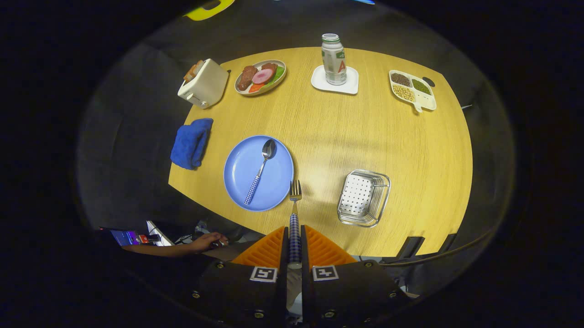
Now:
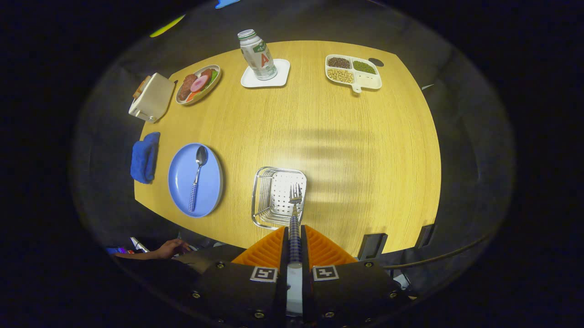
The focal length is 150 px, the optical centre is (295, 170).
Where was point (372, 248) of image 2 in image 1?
[409, 249]
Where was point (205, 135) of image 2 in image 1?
[273, 129]
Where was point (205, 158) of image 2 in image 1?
[274, 152]
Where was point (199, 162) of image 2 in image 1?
[266, 155]
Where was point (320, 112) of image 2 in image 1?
[389, 125]
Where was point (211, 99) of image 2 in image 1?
[277, 94]
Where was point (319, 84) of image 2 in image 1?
[386, 97]
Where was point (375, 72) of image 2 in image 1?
[430, 92]
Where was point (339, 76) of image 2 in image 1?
[403, 93]
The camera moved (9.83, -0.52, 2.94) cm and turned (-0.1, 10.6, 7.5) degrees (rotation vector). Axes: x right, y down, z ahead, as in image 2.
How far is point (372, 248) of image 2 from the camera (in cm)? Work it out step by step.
Match in image 1: (409, 249)
Lens distortion: too large to triangulate
Depth ≈ 24.8 cm
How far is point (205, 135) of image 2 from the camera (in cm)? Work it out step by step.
Match in image 1: (273, 129)
Lens distortion: too large to triangulate
Depth ≈ 34.7 cm
